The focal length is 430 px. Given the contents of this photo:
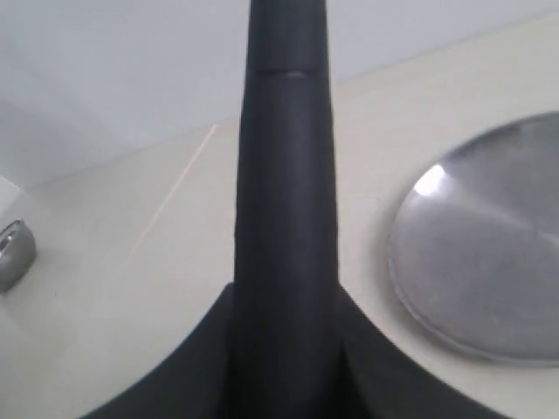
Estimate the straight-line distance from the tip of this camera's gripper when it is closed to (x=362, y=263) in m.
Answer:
0.265

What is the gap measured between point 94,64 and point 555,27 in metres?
0.753

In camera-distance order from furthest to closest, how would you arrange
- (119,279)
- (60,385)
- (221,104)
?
(221,104), (119,279), (60,385)

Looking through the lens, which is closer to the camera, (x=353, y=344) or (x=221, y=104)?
(x=353, y=344)

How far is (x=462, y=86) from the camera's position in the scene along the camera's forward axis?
0.457 metres

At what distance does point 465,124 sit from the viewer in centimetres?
41.5

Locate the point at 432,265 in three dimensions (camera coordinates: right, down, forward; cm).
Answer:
(11.4, 5.4, 31.8)

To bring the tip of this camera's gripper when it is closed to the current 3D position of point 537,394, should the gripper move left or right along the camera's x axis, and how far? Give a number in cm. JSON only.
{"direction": "right", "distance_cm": 13.8}

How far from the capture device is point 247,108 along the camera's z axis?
0.287 ft

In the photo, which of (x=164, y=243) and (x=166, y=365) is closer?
(x=166, y=365)

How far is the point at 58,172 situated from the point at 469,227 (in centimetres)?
130.9

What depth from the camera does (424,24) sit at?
1.705 feet

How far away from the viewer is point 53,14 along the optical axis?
772 mm

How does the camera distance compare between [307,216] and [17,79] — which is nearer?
[307,216]

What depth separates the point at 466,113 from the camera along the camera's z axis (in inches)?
16.74

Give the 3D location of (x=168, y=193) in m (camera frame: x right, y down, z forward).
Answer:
(-0.193, 0.001, 0.755)

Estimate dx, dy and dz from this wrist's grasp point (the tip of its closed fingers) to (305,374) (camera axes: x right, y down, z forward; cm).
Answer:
(0.3, -0.3, -4.8)

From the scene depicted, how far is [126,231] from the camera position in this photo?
767mm

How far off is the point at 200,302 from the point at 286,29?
0.438 meters

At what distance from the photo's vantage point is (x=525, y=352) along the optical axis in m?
0.242

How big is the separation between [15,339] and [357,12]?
78.6cm

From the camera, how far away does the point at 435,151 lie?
0.415 m

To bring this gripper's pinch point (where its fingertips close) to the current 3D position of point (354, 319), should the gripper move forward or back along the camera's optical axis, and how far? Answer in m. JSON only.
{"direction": "back", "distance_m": 0.029}

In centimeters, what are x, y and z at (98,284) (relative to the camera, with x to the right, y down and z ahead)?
(-29.0, 14.7, 70.0)

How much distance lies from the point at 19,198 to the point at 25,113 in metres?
0.686

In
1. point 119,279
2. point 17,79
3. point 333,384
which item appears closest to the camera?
point 333,384

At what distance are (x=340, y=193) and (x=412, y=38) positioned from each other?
0.232 metres
